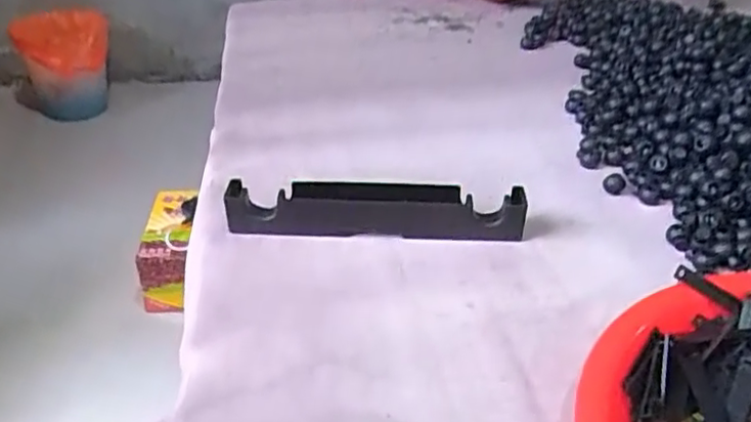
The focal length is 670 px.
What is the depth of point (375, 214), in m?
0.440
